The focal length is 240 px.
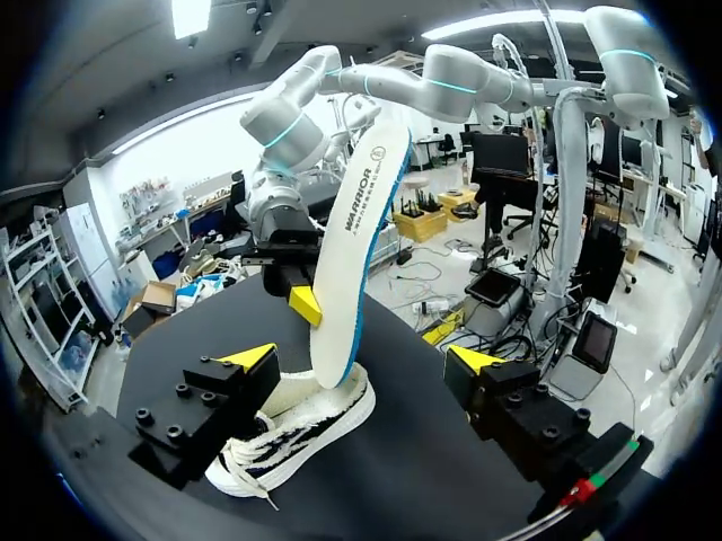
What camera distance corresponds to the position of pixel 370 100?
45.88 inches

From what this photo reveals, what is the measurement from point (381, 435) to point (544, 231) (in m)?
2.323

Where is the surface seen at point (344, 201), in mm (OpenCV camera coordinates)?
(-16, -54, 197)

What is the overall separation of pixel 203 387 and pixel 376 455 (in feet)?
0.796

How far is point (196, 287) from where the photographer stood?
1005 millimetres

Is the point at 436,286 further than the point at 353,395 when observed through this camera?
Yes

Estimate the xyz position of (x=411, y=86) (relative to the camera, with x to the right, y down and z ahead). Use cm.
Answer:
(10.0, -37.4, 39.0)

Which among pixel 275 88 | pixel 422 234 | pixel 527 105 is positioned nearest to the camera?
pixel 275 88

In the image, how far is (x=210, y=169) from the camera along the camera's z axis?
11.596 feet

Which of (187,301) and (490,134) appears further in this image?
(490,134)

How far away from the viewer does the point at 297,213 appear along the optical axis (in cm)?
32.4

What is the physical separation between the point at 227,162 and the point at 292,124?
14.686 feet

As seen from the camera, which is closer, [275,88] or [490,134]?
[275,88]

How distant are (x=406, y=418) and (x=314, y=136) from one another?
454mm

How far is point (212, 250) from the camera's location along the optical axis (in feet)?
3.798

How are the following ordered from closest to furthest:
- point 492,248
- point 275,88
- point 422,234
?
point 275,88, point 492,248, point 422,234

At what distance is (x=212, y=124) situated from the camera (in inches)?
126.99

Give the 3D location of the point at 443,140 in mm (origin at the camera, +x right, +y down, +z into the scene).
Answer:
(2210, -3414, 5652)

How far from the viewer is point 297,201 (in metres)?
0.346

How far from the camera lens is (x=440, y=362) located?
0.311 metres

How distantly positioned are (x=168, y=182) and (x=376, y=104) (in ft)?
13.683

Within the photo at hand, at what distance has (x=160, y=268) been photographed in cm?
287.5

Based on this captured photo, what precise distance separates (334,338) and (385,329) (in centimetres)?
21.1
